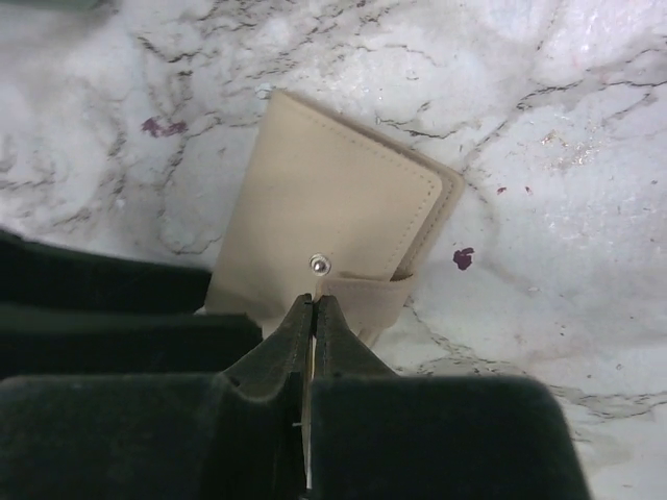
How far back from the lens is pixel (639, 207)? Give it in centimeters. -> 13.9 cm
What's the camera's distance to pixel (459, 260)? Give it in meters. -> 0.165 m
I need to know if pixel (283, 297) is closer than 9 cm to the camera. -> no
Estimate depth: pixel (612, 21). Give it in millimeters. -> 125 mm
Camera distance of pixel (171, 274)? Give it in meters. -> 0.188 m
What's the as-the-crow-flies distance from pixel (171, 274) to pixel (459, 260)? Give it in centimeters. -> 12.8 cm
